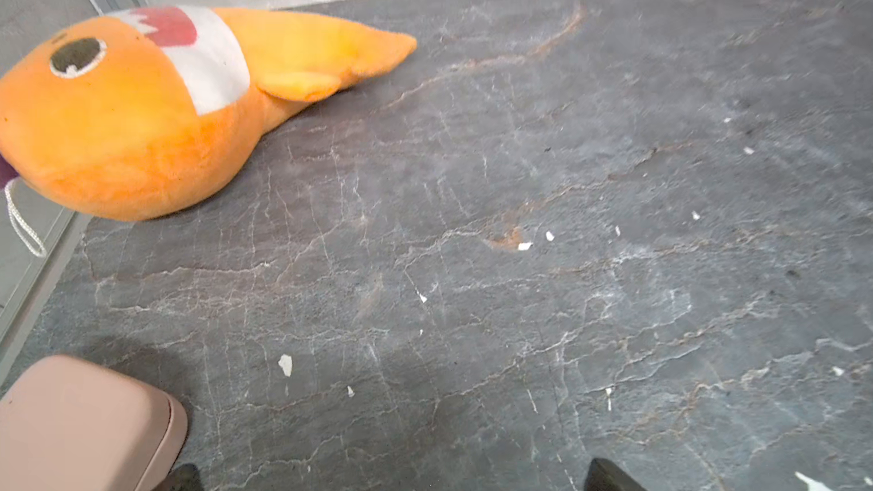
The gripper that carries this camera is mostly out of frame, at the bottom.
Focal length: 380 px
the orange plush fish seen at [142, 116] distance (gripper tips) (cm) = 18
the pink case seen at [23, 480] side relative to gripper (left/right) = left
TCP to the pink case along tool axis (cm) = 3
